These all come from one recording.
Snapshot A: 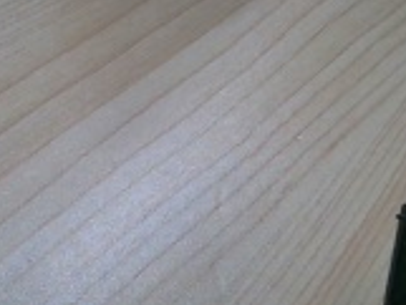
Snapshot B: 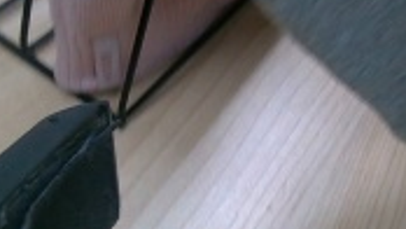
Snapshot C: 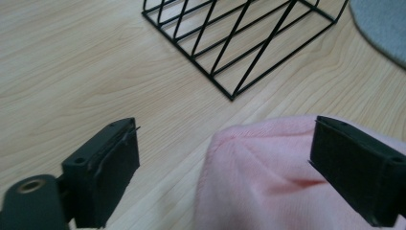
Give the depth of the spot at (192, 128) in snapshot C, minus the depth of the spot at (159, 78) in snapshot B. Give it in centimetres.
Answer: -7.0 cm
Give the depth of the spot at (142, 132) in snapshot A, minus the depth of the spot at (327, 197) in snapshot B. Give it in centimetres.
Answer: -6.7 cm
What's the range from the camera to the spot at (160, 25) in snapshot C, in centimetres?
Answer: about 24.2 cm
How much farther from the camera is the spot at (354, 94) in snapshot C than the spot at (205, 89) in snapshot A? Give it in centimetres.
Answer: 4.1 cm
